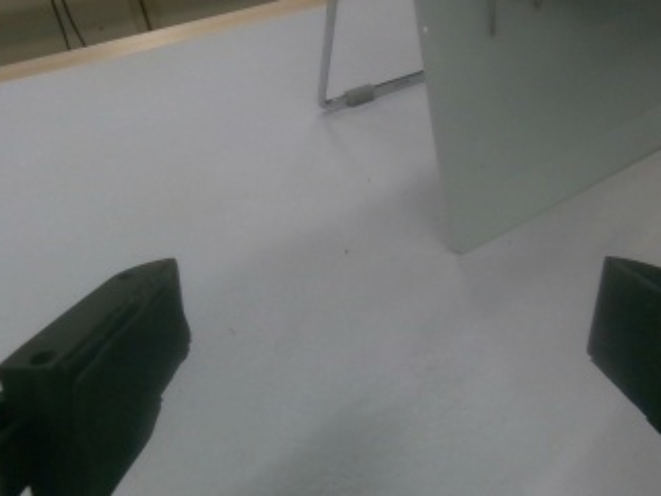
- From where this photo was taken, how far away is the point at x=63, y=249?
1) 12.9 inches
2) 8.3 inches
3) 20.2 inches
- 2)
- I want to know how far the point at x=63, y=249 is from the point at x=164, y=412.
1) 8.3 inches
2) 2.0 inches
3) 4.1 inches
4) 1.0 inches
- 3)
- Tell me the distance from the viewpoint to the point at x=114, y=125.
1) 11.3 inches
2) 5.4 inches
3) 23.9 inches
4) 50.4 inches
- 1)
